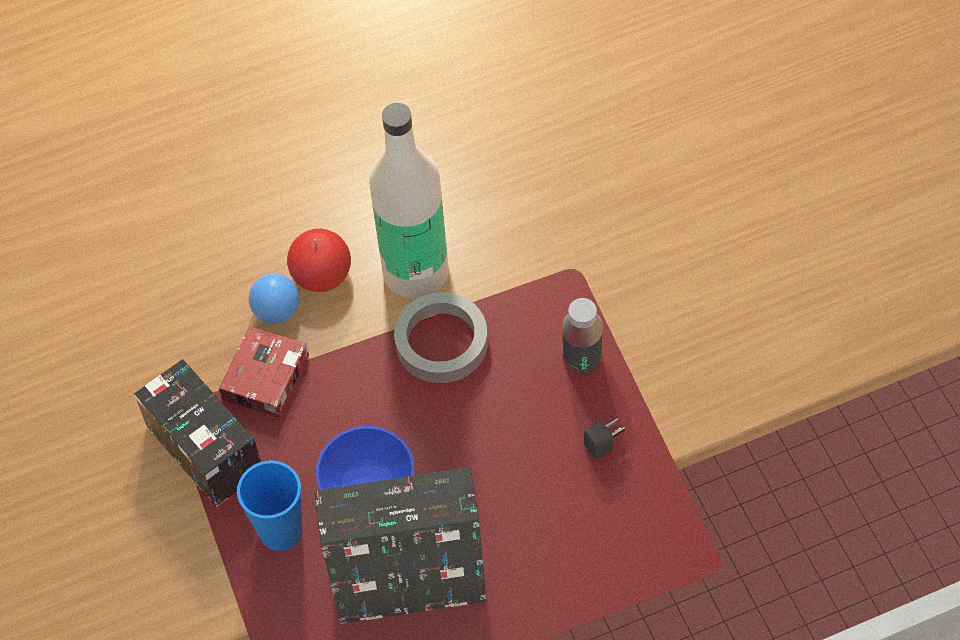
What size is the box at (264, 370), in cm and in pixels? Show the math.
Physical size ≈ 8.9 cm
Endpoints: (247, 407), (280, 336)
Apparent size = √((280 − 247)² + (407 − 336)²) = 78 px
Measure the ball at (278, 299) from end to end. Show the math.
Physical size ≈ 5.6 cm
Endpoints: (248, 299), (298, 299)
Apparent size = 298 − 248 = 50 px
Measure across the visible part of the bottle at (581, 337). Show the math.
Physical size ≈ 4.2 cm
Endpoints: (562, 337), (601, 337)
Apparent size = 601 − 562 = 39 px
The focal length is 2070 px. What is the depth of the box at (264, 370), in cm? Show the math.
Distance = focal length × physical size ÷ apparent size = 2070 × 8.9 ÷ 78 = 236.2 cm
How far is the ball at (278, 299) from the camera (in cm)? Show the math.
Distance = focal length × physical size ÷ apparent size = 2070 × 5.6 ÷ 50 = 231.8 cm
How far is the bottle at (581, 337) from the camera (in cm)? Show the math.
Distance = focal length × physical size ÷ apparent size = 2070 × 4.2 ÷ 39 = 222.9 cm
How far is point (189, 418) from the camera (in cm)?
219.7
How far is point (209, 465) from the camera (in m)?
2.168
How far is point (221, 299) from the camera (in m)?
2.364
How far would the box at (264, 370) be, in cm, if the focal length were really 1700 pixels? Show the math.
Distance = focal length × physical size ÷ apparent size = 1700 × 8.9 ÷ 78 = 194.0 cm
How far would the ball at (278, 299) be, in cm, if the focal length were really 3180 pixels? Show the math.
Distance = focal length × physical size ÷ apparent size = 3180 × 5.6 ÷ 50 = 356.2 cm
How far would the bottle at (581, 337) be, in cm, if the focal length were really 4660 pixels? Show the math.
Distance = focal length × physical size ÷ apparent size = 4660 × 4.2 ÷ 39 = 501.8 cm
